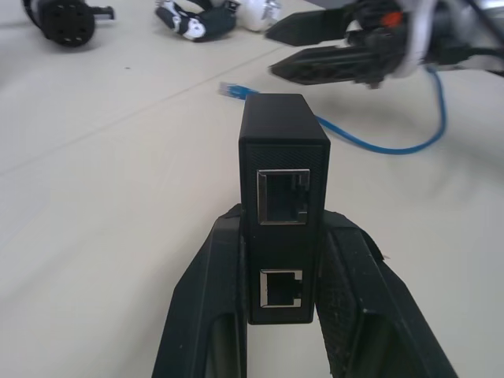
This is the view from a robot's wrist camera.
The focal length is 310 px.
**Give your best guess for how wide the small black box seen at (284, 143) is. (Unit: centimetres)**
2.0 centimetres

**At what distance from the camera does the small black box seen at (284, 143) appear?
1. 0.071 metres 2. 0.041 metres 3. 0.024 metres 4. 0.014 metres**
1.

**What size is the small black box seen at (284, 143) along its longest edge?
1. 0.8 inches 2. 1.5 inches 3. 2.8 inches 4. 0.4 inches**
3.

